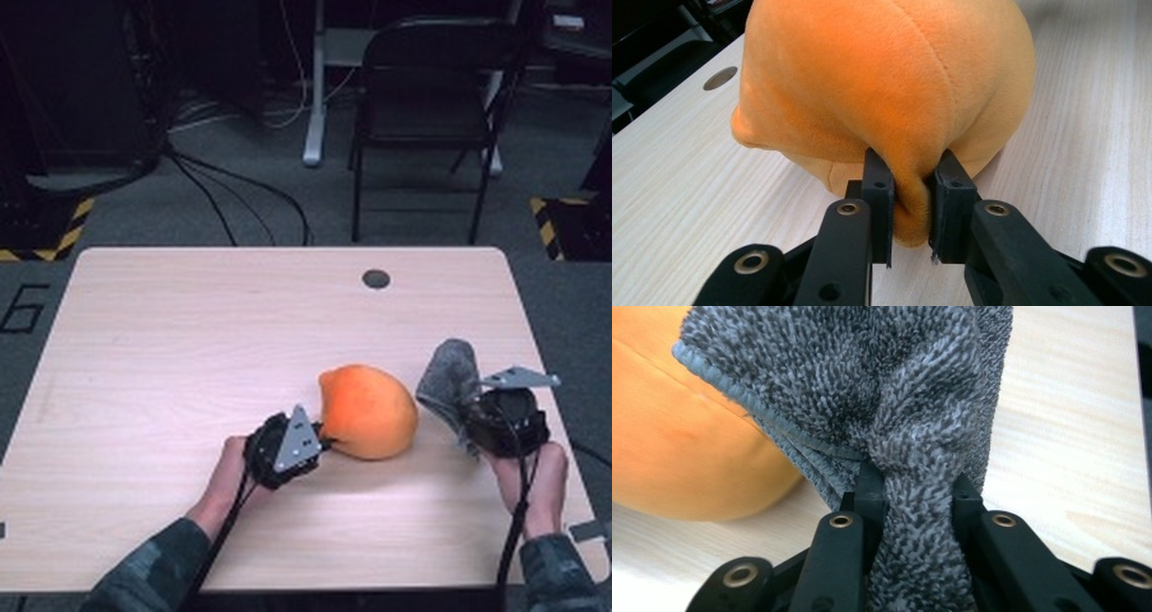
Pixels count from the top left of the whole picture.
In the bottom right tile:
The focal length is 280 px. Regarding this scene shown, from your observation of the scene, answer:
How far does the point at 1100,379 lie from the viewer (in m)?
0.249

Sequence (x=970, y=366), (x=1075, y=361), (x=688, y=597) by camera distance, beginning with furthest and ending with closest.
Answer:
1. (x=1075, y=361)
2. (x=688, y=597)
3. (x=970, y=366)

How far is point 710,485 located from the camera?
0.423 feet

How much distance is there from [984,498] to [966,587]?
0.426ft

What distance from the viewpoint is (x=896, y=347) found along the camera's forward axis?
0.257ft

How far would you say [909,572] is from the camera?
0.072 m

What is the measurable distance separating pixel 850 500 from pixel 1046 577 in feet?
0.182

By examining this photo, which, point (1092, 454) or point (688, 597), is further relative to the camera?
point (1092, 454)

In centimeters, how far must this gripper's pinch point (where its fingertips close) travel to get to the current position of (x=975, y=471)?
3.1

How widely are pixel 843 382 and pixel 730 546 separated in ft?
0.471

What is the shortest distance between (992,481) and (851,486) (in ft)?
0.441

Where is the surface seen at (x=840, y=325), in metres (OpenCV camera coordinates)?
(-0.012, -0.038, 0.080)

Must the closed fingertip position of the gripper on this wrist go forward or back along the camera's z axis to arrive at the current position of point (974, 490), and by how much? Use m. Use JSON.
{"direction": "back", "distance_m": 0.031}

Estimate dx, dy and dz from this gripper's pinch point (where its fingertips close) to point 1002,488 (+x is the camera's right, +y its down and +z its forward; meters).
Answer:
(0.077, 0.014, 0.083)

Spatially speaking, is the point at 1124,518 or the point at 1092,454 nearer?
the point at 1124,518

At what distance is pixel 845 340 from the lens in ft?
0.266

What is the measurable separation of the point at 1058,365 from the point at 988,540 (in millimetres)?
259

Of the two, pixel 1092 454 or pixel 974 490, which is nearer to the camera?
pixel 974 490

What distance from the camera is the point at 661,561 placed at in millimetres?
165

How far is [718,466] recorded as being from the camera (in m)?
0.122

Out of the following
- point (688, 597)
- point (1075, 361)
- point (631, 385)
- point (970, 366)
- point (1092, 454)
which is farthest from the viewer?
point (1075, 361)

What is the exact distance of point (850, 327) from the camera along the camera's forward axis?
8.0cm

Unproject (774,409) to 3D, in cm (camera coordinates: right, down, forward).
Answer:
(-3.1, -1.4, 8.1)

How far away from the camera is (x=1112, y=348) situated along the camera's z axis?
269 mm

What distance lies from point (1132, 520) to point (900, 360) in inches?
8.27

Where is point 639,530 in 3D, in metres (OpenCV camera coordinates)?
(-0.152, 0.046, 0.173)

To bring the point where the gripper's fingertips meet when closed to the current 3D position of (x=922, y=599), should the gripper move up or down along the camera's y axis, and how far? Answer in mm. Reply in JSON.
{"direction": "down", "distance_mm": 30}
